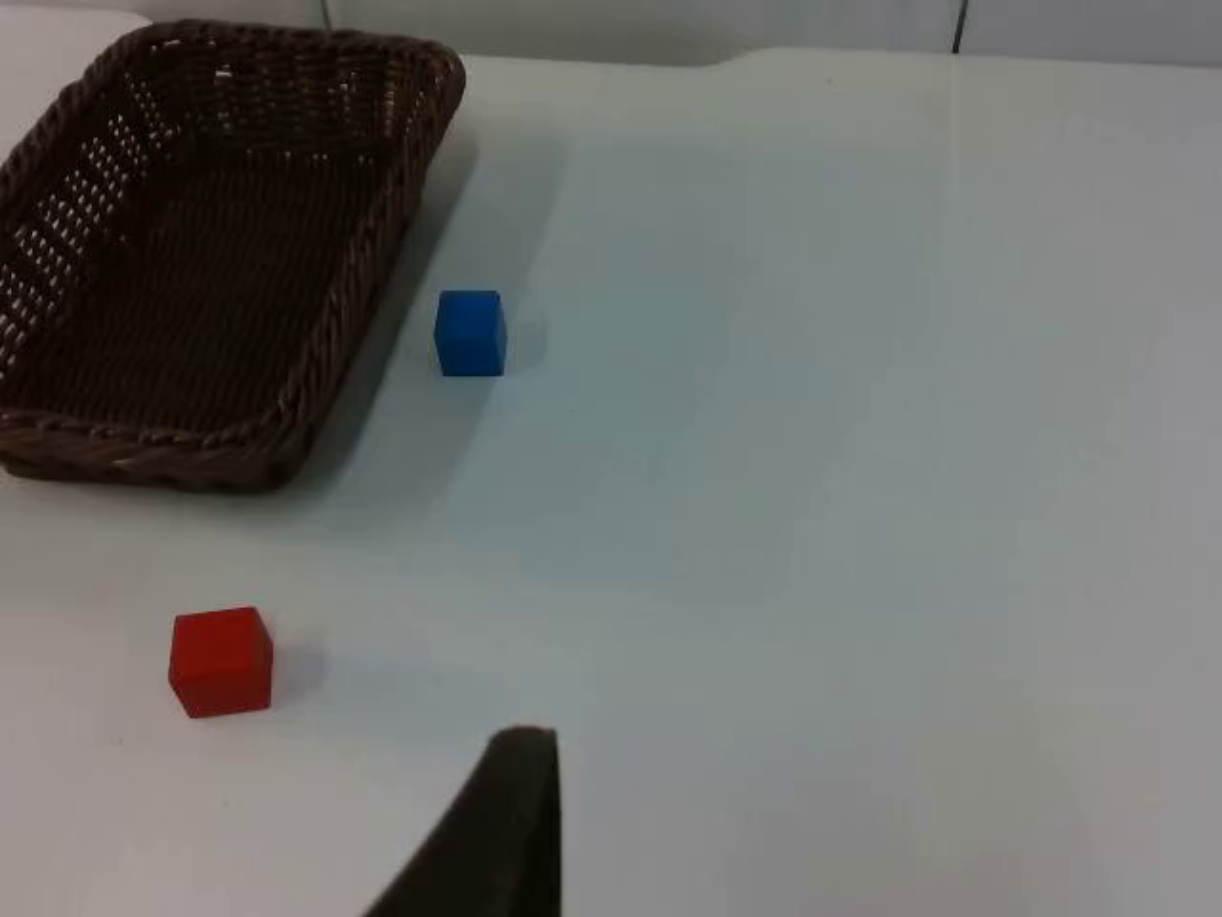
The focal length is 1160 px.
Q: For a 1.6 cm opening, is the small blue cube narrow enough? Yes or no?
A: no
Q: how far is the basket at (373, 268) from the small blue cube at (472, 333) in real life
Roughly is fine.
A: 5 cm
